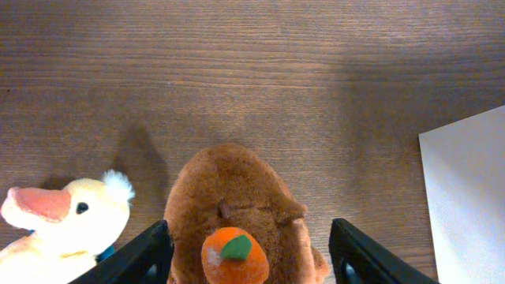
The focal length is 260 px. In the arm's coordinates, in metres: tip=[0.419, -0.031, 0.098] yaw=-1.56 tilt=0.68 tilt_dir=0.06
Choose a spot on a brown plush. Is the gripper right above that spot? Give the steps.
Brown plush: pixel (230, 192)
Where the gripper would land: (250, 233)
Gap right in the picture ≈ -0.010 m
Gap up in the picture ≈ 0.016 m
Picture right, in the arm's axes = (cos(yaw), sin(yaw)) = (cos(-1.56), sin(-1.56)) = (0.011, -1.000)
Picture up, in the arm's axes = (-sin(yaw), cos(yaw)) = (1.000, 0.011)
Move = gap right × picture right + gap up × picture up = -0.010 × (0.011, -1.000) + 0.016 × (1.000, 0.011) = (0.016, 0.010) m
Target = tip + move = (0.419, -0.031) + (0.016, 0.010) = (0.435, -0.021) m
Length of the move = √(0.016² + 0.010²) = 0.019 m
Lined up (within 0.02 m)? 0.019 < 0.02, so yes
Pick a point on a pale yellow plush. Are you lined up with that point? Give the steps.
Pale yellow plush: pixel (76, 216)
Where the gripper would land: (250, 233)
Gap right in the picture ≈ -0.111 m
Gap up in the picture ≈ 0.001 m
Picture right, in the arm's axes = (cos(yaw), sin(yaw)) = (cos(-1.56), sin(-1.56)) = (0.011, -1.000)
Picture up, in the arm's axes = (-sin(yaw), cos(yaw)) = (1.000, 0.011)
Move = gap right × picture right + gap up × picture up = -0.111 × (0.011, -1.000) + 0.001 × (1.000, 0.011) = (0.000, 0.111) m
Target = tip + move = (0.419, -0.031) + (0.000, 0.111) = (0.419, 0.080) m
Length of the move = √(0.000² + 0.111²) = 0.111 m
Lined up (within 0.02 m)? 0.111 ≥ 0.02, so no
